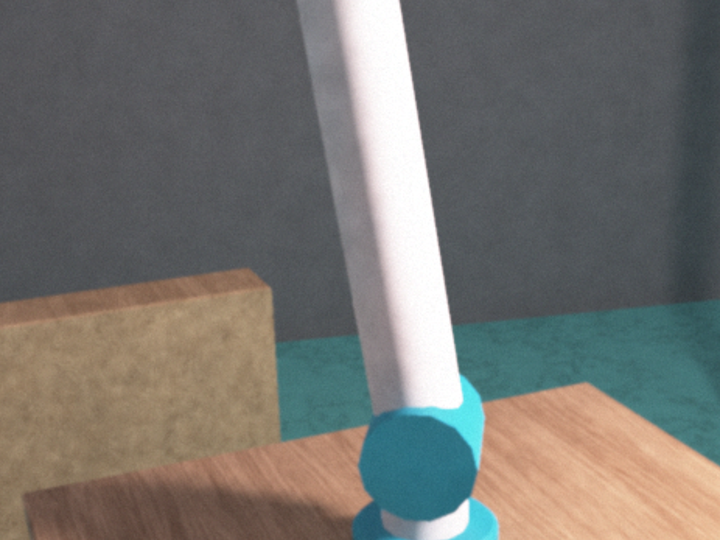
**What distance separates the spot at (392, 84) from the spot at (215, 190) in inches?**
Roughly 86 in

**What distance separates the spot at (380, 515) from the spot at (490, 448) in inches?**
Roughly 8 in

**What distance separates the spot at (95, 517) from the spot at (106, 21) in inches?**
Roughly 78 in

